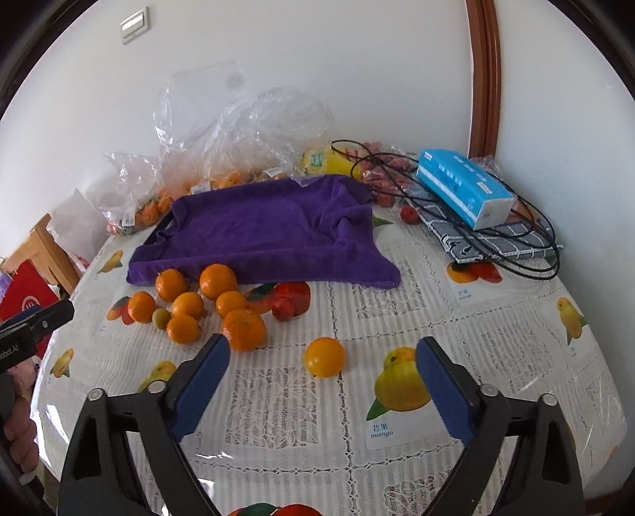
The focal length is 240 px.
Query: Distance of the lone orange at <325, 356> from the lens?
Result: The depth is 18.8cm.
Query: How much distance separates the camera from point <168, 249>?
Result: 35.3cm from the camera.
Query: Estimate depth: the table at <495, 330>.
Result: Looks like 20.3cm.
Query: How far back from the lens is point <349, 83>?
Result: It's 40.7cm away.
